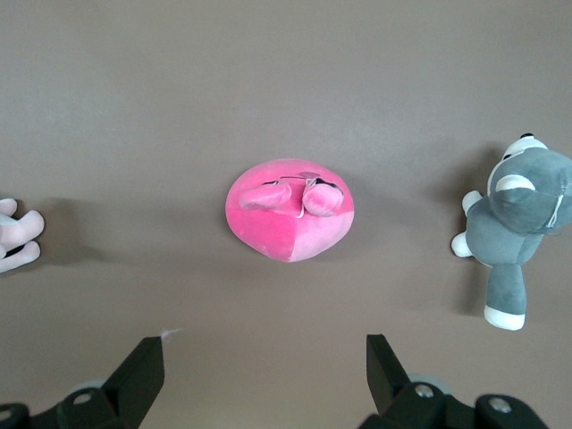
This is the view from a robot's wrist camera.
Q: How far apart sideways are the gripper tips and the pink toy, and in what direction?
A: Right by 0.7 inches.
Q: In this camera frame, is the pink toy above or below where the gripper is pointing, i.e. should it move up or down?
[A] down [B] up
A: [B] up
Q: TCP to the husky, side/vertical/depth components?
[A] right by 12.3 inches; up by 0.8 inches; forward by 11.4 inches [B] left by 12.3 inches; down by 0.8 inches; forward by 11.4 inches [C] right by 12.3 inches; down by 0.8 inches; forward by 11.4 inches [D] left by 12.3 inches; up by 0.8 inches; forward by 11.4 inches
A: [A] right by 12.3 inches; up by 0.8 inches; forward by 11.4 inches
Q: How far must you still advance to be level with the pink toy?
[A] 6.2 inches [B] 11.0 inches [C] 19.6 inches [D] 34.8 inches
A: [B] 11.0 inches
